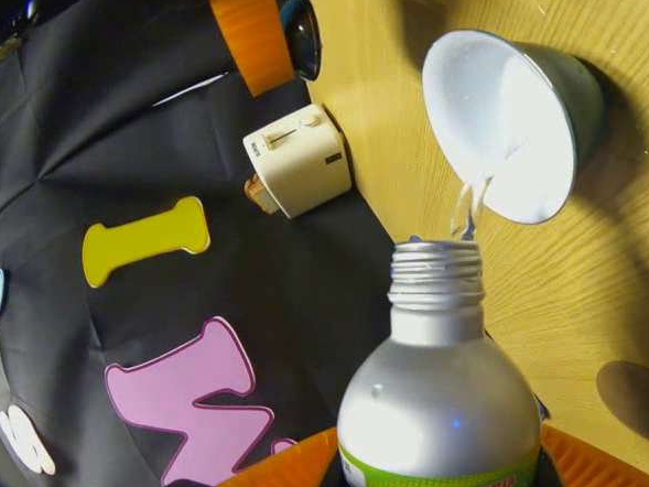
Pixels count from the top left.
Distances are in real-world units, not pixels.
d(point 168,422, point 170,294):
24.8 cm
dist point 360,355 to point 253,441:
23.2 cm
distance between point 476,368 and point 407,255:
4.0 cm
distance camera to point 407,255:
9.3 cm
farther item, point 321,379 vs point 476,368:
point 321,379
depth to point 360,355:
51.8 cm
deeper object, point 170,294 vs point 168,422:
point 170,294
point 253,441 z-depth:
44.9 cm
